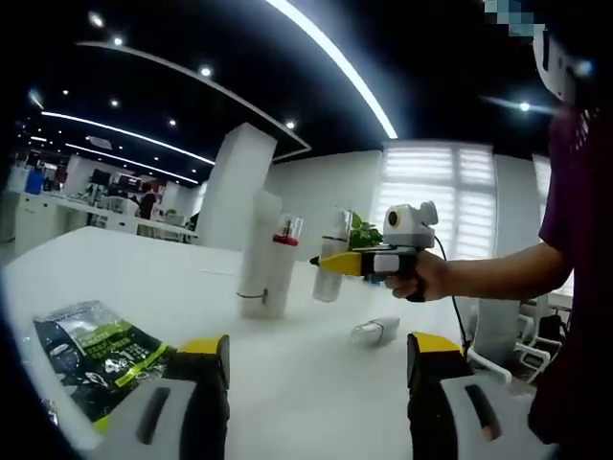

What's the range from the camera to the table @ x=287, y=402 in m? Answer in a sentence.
I'd say 0.12 meters.
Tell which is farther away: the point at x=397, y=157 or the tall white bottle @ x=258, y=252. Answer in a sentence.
The point at x=397, y=157 is the farther one.
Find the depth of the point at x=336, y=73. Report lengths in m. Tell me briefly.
About 1.72 meters from the camera.
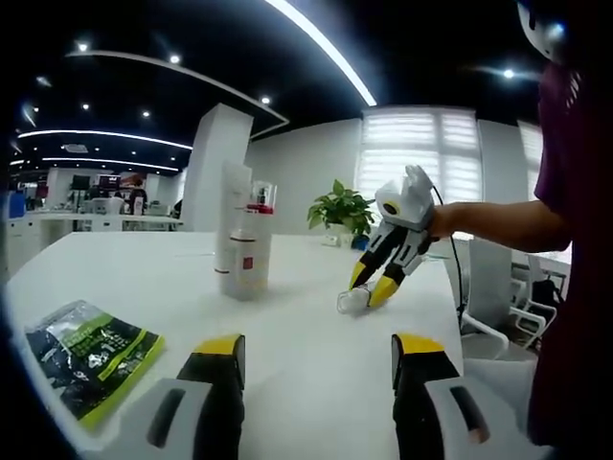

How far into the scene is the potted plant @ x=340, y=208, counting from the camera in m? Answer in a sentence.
The depth is 1.09 meters.
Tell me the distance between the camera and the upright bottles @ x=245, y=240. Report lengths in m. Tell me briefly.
Roughly 0.25 meters from the viewpoint.
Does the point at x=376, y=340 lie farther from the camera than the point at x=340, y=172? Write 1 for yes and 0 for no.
0
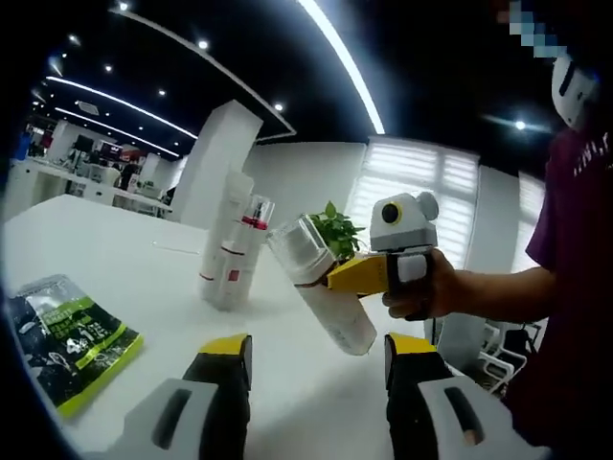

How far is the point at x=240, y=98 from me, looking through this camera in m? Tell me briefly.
2.50 meters, roughly.
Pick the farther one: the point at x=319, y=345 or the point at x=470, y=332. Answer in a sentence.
It's the point at x=470, y=332.
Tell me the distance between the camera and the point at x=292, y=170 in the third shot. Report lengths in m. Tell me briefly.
3.18 meters from the camera.
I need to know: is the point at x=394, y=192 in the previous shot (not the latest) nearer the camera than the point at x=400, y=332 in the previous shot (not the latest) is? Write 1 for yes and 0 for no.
0
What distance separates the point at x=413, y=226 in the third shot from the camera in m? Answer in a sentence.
That's 0.20 meters.
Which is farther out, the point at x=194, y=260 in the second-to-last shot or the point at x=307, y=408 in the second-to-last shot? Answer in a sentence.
That would be the point at x=194, y=260 in the second-to-last shot.
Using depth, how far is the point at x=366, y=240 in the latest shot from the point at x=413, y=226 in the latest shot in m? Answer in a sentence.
That's roughly 2.35 meters.
